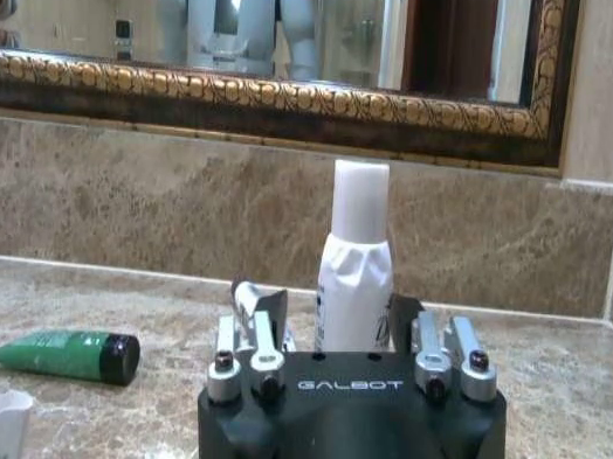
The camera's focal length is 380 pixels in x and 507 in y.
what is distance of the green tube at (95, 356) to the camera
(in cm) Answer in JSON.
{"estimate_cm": 26.4}

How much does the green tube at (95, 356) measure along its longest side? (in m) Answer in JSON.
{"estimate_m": 0.092}

